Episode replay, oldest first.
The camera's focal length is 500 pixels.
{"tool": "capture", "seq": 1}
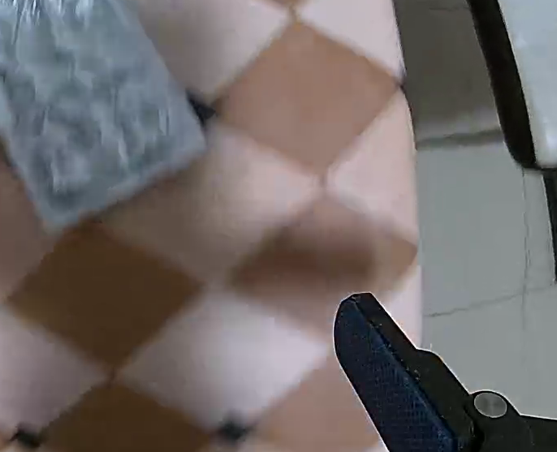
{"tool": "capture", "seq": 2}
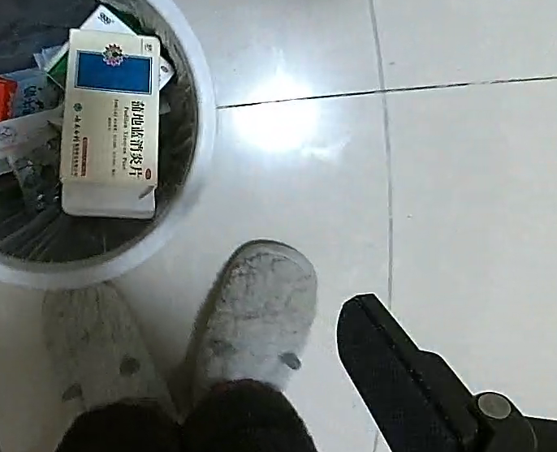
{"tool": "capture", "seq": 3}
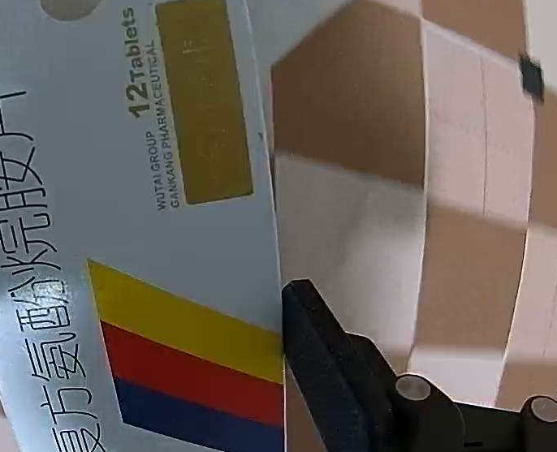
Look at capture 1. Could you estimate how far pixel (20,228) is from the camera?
I'd say 167mm.
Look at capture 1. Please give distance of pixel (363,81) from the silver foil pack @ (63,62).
Around 110mm, point to point.
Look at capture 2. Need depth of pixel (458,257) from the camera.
About 499mm from the camera.
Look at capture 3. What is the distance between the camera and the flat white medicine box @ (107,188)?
It's 85mm away.
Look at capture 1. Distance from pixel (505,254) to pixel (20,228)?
Approximately 1030mm.
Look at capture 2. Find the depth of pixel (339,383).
Close to 502mm.
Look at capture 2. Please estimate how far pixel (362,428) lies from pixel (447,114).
roughly 335mm
